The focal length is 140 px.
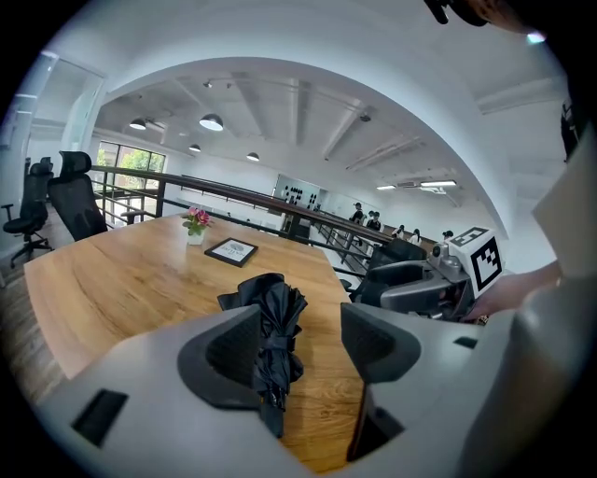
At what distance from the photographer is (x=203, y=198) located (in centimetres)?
522.2

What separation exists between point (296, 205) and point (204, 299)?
0.871 m

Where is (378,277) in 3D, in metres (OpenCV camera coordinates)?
(0.142, 0.072, 0.227)

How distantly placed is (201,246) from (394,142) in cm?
451.5

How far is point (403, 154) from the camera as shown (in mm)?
3117

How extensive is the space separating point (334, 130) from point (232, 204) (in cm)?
452.8

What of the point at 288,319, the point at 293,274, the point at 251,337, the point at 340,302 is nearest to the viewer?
the point at 251,337

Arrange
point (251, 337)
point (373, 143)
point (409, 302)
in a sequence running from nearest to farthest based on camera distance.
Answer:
point (251, 337)
point (409, 302)
point (373, 143)

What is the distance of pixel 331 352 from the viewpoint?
255 mm

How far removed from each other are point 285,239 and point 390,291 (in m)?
0.834

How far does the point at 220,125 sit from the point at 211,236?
2954 millimetres

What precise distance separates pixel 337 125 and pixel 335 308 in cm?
449.1

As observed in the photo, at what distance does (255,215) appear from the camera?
17.512 ft

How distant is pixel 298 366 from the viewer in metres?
0.179

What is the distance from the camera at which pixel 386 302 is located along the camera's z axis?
0.144 m

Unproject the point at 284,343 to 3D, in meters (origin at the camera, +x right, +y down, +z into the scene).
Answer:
(-0.023, 0.175, 0.200)

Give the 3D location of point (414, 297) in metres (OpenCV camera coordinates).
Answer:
(0.134, 0.069, 0.129)

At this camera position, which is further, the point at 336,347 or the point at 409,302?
the point at 336,347

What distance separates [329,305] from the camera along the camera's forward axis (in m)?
0.420

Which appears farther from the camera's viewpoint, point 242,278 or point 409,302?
point 242,278

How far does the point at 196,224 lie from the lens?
1.457 feet

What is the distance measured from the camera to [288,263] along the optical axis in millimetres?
621
